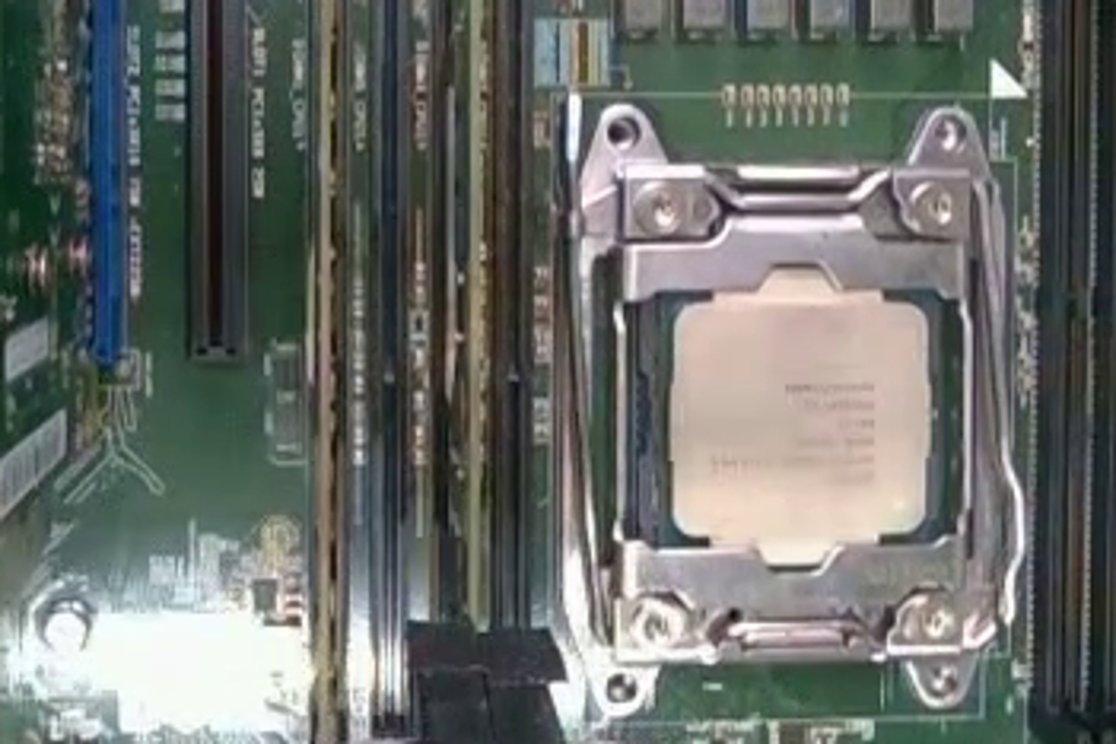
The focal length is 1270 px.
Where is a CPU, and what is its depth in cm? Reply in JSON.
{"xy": [802, 421], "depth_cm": 20.6}
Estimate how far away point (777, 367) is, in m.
0.206
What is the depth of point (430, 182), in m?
0.209
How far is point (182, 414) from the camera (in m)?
0.211
